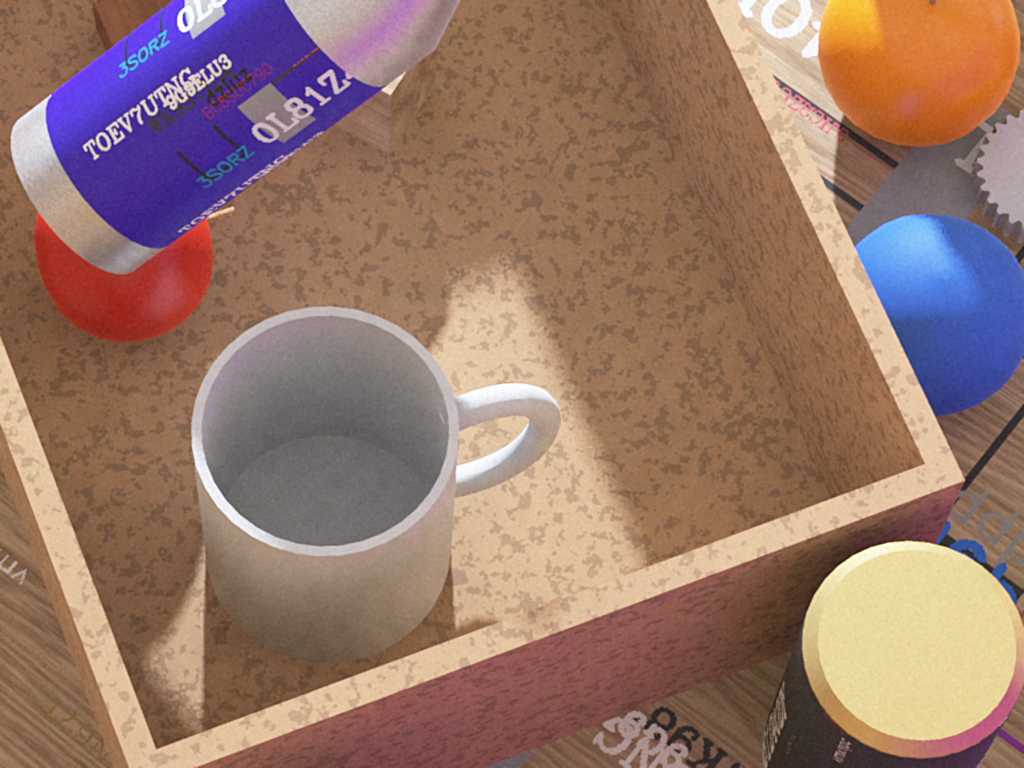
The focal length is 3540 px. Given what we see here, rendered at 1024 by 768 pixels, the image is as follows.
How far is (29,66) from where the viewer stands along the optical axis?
4.002ft

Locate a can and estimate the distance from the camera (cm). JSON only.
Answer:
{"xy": [899, 665], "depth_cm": 102.6}

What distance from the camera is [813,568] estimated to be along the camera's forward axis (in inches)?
42.29

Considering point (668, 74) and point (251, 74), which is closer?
point (251, 74)

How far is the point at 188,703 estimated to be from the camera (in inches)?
44.77

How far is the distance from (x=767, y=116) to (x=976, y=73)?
115 mm

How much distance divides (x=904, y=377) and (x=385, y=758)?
19.6cm

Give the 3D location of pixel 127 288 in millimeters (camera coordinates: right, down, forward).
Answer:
(-123, -31, 1135)

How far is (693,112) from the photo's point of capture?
117.0cm

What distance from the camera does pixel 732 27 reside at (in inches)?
43.48

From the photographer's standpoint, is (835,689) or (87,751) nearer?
(835,689)

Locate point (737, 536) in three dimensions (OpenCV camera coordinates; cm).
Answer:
(6.6, 4.5, 104.1)

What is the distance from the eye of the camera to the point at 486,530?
1163 millimetres

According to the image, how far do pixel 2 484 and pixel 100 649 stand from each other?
0.159 metres

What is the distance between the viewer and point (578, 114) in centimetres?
122.1

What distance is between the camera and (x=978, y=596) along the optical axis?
1.035 metres

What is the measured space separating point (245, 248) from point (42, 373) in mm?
81

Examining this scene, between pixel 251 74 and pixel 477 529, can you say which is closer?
pixel 251 74
